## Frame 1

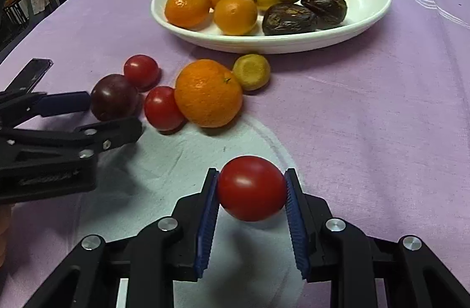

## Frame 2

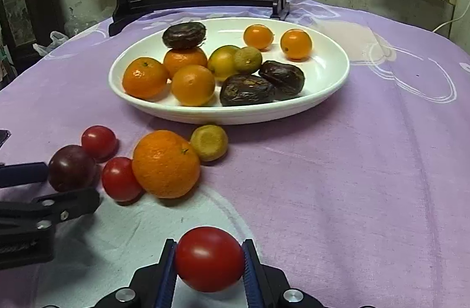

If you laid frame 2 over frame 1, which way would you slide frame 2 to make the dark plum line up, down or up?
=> up
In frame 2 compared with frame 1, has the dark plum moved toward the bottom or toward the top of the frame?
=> toward the bottom
